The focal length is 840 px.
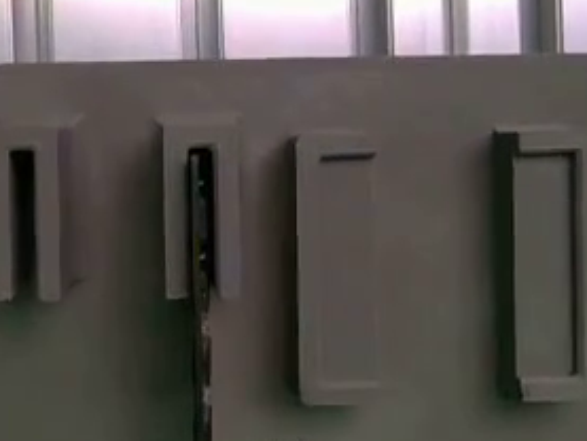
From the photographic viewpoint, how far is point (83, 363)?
19.1 cm

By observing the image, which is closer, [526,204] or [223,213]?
[223,213]

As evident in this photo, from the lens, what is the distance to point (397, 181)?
19.8 cm

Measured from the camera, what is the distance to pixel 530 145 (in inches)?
7.50

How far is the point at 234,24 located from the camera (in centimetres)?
19.3

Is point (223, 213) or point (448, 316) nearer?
point (223, 213)

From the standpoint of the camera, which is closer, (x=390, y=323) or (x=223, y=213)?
(x=223, y=213)

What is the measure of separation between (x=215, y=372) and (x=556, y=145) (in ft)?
0.294

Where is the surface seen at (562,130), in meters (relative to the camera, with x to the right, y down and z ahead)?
(0.057, -0.020, 0.191)

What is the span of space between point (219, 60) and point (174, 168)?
33 mm

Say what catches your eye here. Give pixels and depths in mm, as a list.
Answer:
- ram (200, 261): 170 mm

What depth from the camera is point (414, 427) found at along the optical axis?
0.671ft

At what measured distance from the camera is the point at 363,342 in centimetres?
19.1

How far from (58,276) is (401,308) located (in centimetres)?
8.0

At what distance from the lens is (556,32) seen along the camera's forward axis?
0.679 feet

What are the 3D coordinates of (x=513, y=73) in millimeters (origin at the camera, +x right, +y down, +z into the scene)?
(49, -34, 200)

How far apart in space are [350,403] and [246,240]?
0.041m

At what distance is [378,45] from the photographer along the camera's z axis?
0.203 m
